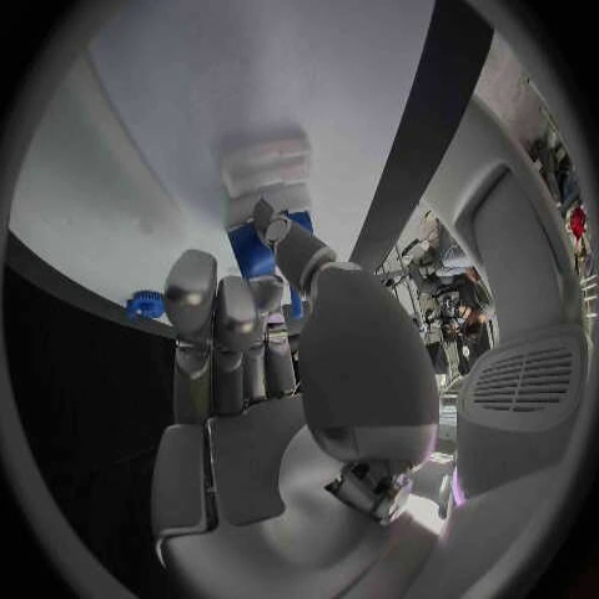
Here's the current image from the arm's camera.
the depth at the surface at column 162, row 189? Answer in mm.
90
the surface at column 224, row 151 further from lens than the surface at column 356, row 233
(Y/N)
N.
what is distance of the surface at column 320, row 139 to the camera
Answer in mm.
90
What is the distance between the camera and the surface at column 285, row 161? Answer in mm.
94
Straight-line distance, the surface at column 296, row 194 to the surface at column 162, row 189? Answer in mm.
102
